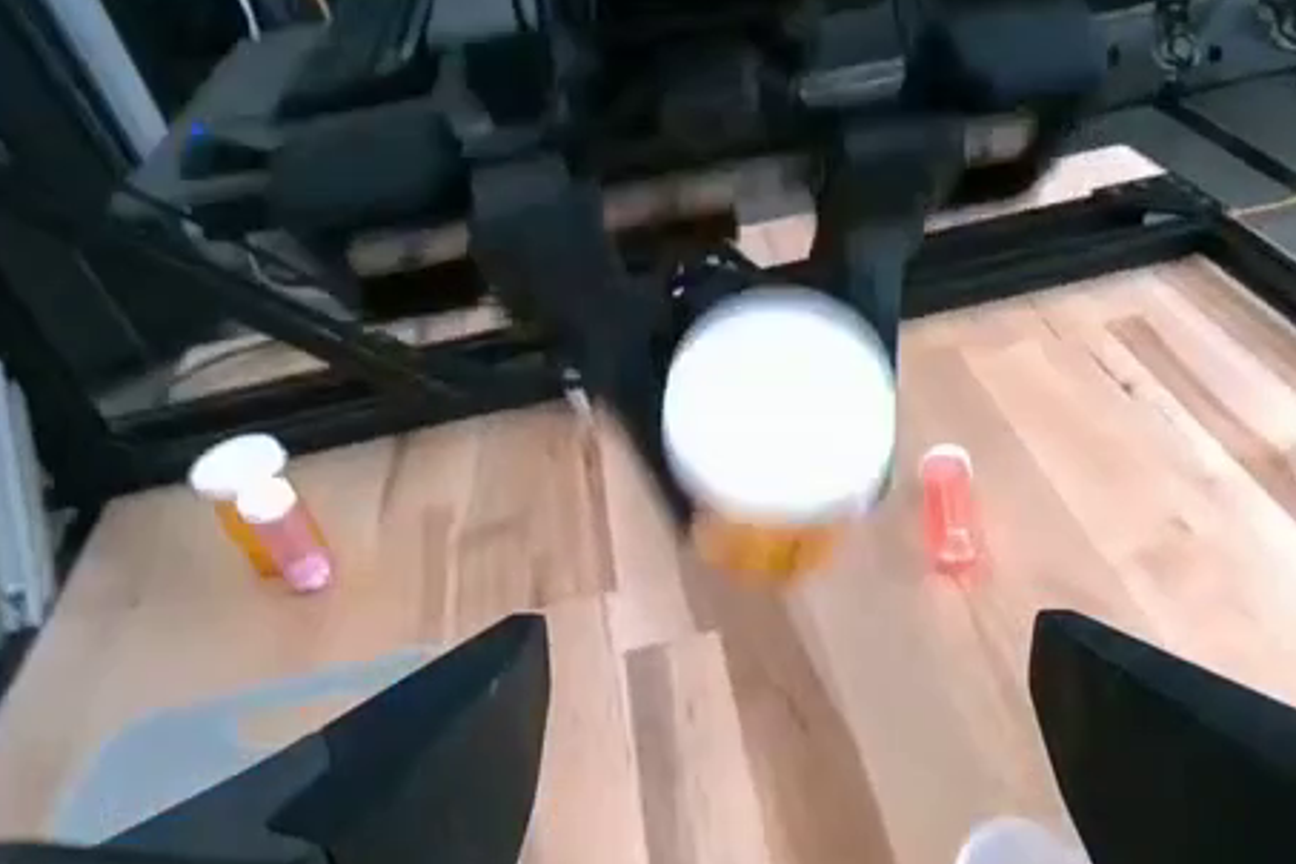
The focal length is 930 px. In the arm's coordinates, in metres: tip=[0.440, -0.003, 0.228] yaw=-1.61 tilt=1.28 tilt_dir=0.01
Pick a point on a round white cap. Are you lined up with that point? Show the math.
Round white cap: pixel (267, 502)
Going straight down, the gripper lands: below the picture
Error right in the picture: about -0.258 m
Error up in the picture: about 0.277 m
Picture right, in the arm's axes = (cos(yaw), sin(yaw)) = (cos(-1.61), sin(-1.61)) = (-0.039, -0.999)
Picture up, in the arm's axes = (-sin(yaw), cos(yaw)) = (0.999, -0.039)
Move = error right * picture right + error up * picture up = -0.258 * (-0.039, -0.999) + 0.277 * (0.999, -0.039) = (0.287, 0.247) m
Target = tip + move = (0.440, -0.003) + (0.287, 0.247) = (0.727, 0.244) m
Length of the move = sqrt(0.287^2 + 0.247^2) = 0.379 m
Lined up (within 0.02 m)? 0.379 >= 0.02, so no
